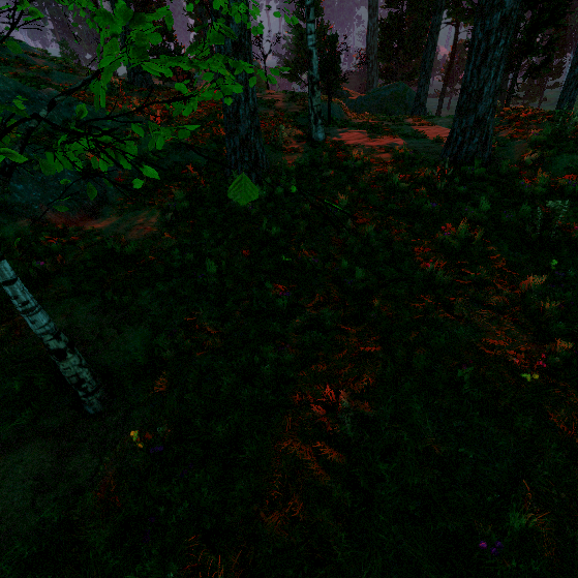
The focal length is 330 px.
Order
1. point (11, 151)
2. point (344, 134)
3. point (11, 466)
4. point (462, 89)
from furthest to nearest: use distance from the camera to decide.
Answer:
point (344, 134)
point (462, 89)
point (11, 466)
point (11, 151)

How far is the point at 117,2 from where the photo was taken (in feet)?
8.28

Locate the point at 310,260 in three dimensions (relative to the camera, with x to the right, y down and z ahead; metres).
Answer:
(0.38, -0.51, 5.75)

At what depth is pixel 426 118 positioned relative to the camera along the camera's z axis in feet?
61.7

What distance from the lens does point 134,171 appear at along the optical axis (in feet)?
32.6

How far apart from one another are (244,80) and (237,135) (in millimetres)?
1334

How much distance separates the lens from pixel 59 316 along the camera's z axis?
205 inches

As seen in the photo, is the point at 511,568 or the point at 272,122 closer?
the point at 511,568

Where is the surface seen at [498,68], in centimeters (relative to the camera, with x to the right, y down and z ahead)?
(520, -546, 787)

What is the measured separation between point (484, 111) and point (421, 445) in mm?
8899

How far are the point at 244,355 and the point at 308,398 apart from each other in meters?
1.12

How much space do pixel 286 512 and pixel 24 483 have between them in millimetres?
2556

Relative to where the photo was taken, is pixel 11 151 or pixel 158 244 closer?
pixel 11 151

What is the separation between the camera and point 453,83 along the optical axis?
7400cm

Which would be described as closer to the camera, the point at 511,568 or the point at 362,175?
the point at 511,568

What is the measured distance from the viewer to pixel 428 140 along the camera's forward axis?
1287cm

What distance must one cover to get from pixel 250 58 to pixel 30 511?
9.13 m

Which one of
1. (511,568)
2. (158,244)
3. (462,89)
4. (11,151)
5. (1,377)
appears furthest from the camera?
(462,89)

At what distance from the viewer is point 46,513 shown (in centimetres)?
312

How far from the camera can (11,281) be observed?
2.89m

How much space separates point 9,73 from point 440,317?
16.7 meters

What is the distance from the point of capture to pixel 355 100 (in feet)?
105

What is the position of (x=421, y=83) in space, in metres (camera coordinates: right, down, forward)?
(8.59, -13.35, 20.69)
